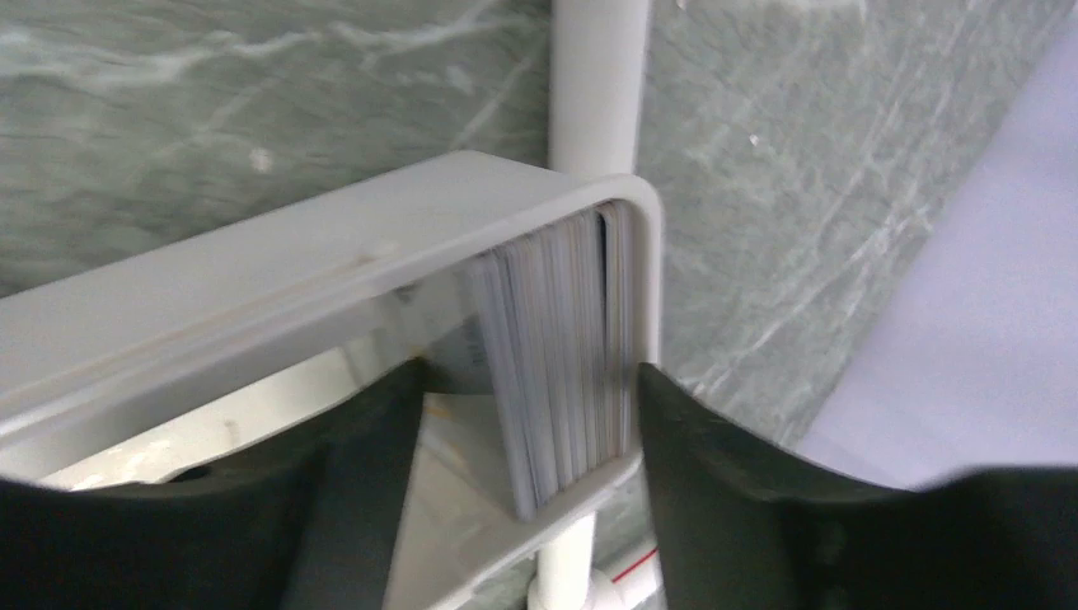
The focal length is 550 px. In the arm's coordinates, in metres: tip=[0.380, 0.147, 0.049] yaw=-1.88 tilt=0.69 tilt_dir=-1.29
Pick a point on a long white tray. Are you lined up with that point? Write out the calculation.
Long white tray: at (318, 254)
Where the gripper would land if lowered vertically: (527, 371)
Error right in the image ≈ -0.046 m
Error up in the image ≈ 0.046 m
Image right, in the arm's axes = (cos(yaw), sin(yaw)) = (cos(-1.88), sin(-1.88)) = (-0.304, -0.953)
Image up, in the arm's axes = (-sin(yaw), cos(yaw)) = (0.953, -0.304)
Move = error right * image right + error up * image up = -0.046 * (-0.304, -0.953) + 0.046 * (0.953, -0.304) = (0.058, 0.030) m
Goal = tip + move = (0.380, 0.147) + (0.058, 0.030) = (0.438, 0.177) m
Length of the move = sqrt(0.058^2 + 0.030^2) = 0.065 m
Lined up (within 0.02 m)? 0.065 >= 0.02, so no
